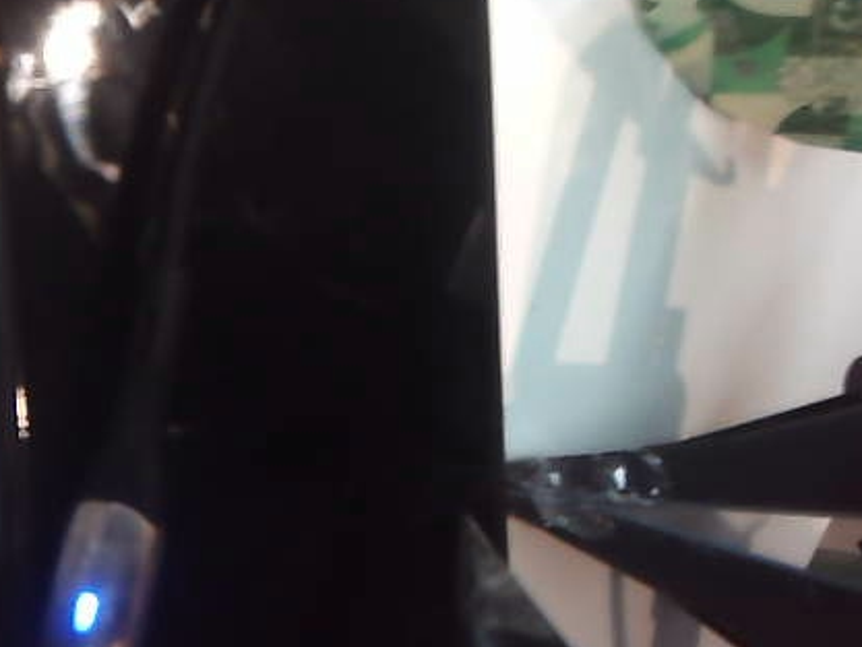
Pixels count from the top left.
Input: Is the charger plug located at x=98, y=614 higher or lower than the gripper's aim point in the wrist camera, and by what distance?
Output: down by 0.3 cm
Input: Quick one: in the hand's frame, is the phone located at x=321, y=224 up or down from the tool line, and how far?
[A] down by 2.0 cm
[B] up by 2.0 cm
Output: B
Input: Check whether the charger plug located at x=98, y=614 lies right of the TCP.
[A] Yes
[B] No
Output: B
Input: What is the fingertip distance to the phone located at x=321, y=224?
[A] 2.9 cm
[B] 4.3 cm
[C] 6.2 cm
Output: B
